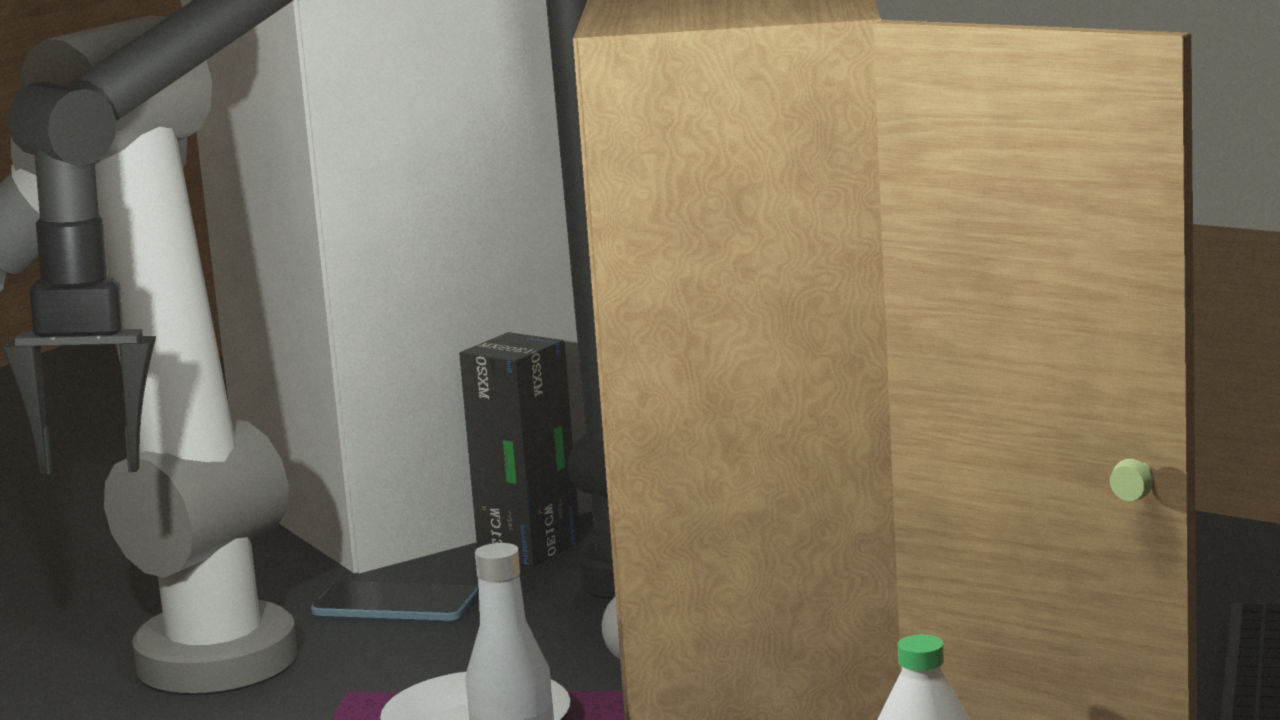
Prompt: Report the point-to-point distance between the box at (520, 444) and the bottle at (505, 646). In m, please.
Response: 0.60 meters.

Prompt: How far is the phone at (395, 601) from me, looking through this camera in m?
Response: 2.36 meters.

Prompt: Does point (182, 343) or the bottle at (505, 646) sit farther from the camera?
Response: Point (182, 343).

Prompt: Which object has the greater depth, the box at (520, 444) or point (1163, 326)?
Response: The box at (520, 444).

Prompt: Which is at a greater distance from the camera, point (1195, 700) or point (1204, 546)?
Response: Point (1204, 546).

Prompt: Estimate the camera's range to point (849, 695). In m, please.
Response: 1.90 meters.

